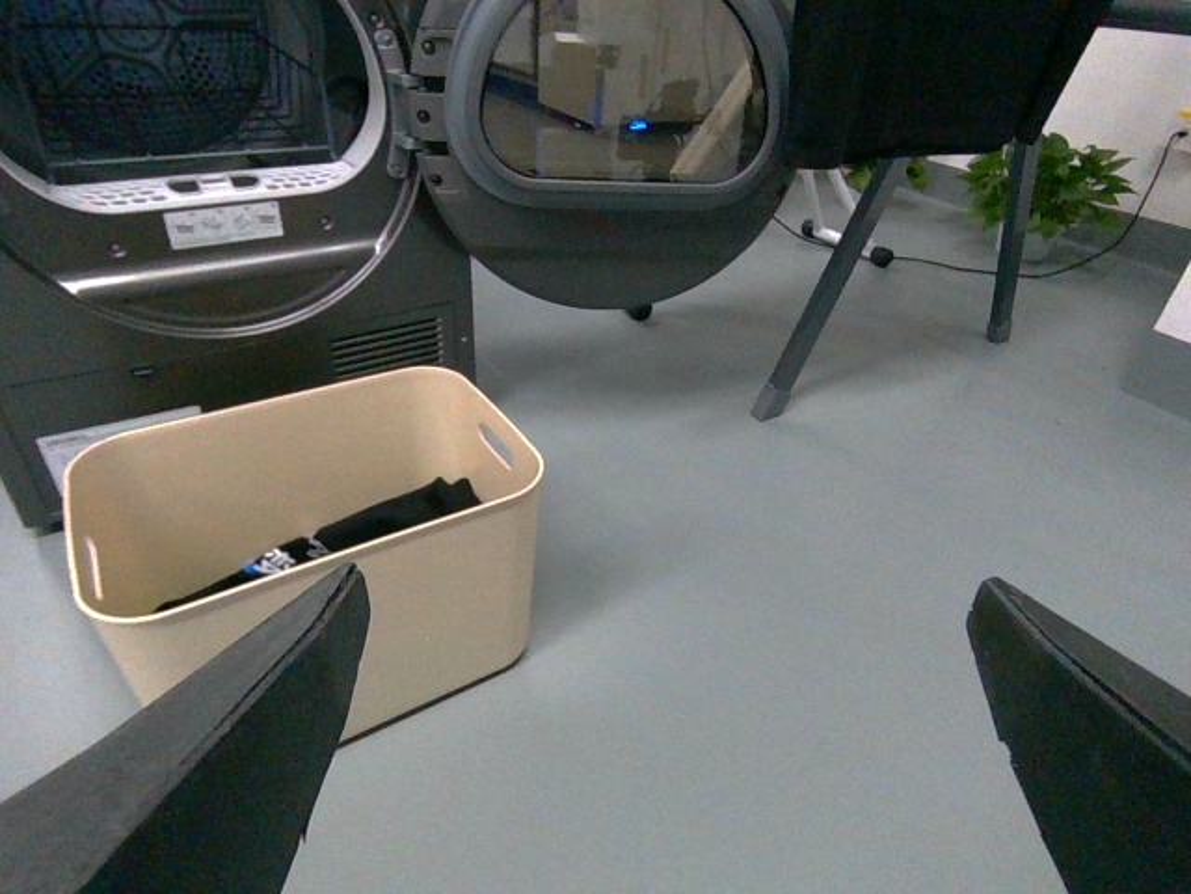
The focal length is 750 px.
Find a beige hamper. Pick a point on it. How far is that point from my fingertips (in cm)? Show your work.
Where the fingertips would meet: pixel (670, 592), depth ~ 10.2 cm
Beige hamper: pixel (402, 557), depth ~ 58.5 cm
Ahead = object depth - fingertip depth = 58.5 - 10.2 = 48.3 cm
Right of the fingertips ~ -16.1 cm
Down from the fingertips ~ 6.0 cm
Straight-line distance = sqrt(ahead**2 + right**2 + down**2) = sqrt(48.3**2 + (-16.1)**2 + 6.0**2) = 51.3 cm
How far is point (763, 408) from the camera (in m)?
1.307
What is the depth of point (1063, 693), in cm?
8.2
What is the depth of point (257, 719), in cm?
7.3
